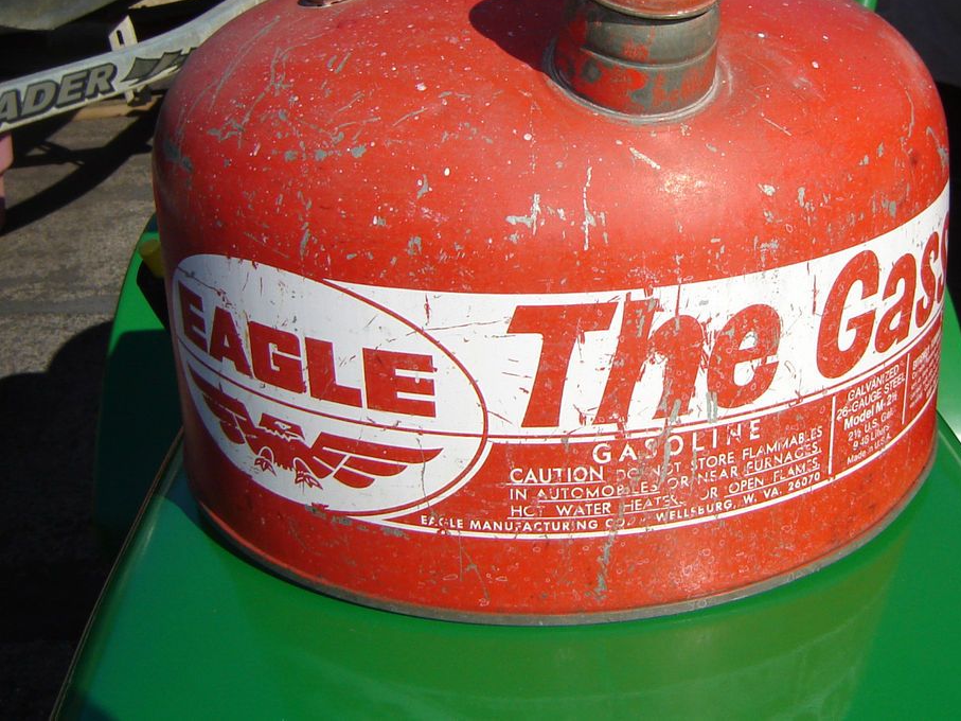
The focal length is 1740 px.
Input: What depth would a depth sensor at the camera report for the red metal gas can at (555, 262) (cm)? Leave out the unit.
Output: 68.5
